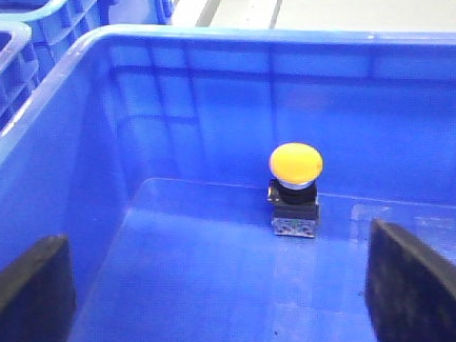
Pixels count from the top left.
forward gap from the gripper tips along the gripper's axis to the yellow button @ (297, 163) = 9.1 in
the blue box @ (135, 154) horizontal side vs hand = left
left/right shift for the yellow button @ (297, 163) = 2.4 in to the right
fingertips to the blue box @ (135, 154) along approach axis = 12.0 in
